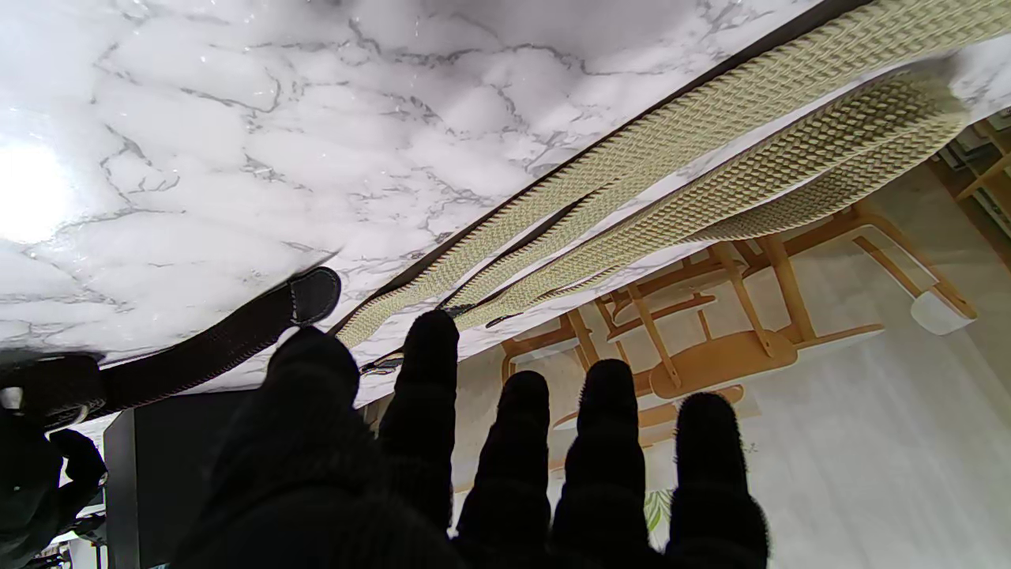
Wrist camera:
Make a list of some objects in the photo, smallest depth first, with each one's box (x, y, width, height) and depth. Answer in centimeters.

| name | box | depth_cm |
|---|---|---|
| beige woven belt | [337, 0, 674, 345] | 19.1 |
| beige woven belt | [457, 73, 509, 256] | 24.4 |
| black belt | [0, 267, 341, 162] | 26.8 |
| wooden chair | [649, 235, 235, 164] | 56.8 |
| wooden chair | [628, 243, 169, 180] | 57.0 |
| wooden chair | [501, 307, 98, 76] | 66.5 |

